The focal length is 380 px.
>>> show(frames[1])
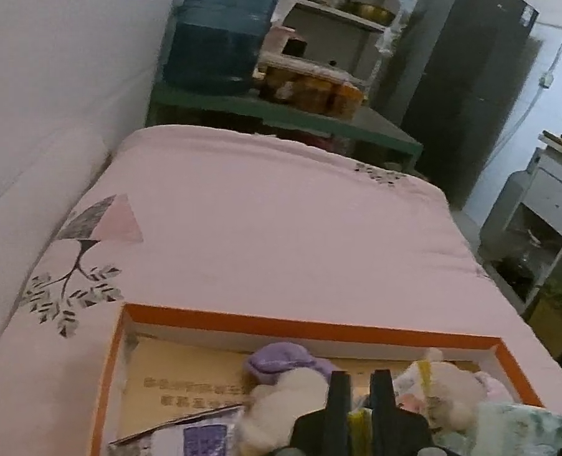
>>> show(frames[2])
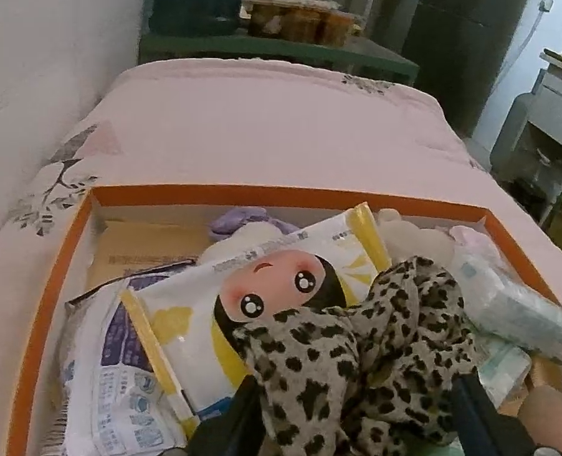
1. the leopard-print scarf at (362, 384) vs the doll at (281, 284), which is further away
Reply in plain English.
The doll.
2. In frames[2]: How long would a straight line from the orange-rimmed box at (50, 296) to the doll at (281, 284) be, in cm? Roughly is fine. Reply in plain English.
Roughly 12 cm.
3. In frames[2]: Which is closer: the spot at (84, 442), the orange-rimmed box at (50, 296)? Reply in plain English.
It looks like the spot at (84, 442) is nearer.
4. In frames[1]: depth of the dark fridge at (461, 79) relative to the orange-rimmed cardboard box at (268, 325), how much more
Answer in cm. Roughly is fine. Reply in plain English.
It's 169 cm deeper.
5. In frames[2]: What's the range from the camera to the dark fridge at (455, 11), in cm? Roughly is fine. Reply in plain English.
I'd say 177 cm.
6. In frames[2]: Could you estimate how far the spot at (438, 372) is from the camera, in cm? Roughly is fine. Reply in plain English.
Depth: 11 cm.
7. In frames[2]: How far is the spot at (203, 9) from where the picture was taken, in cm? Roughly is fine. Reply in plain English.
About 94 cm.
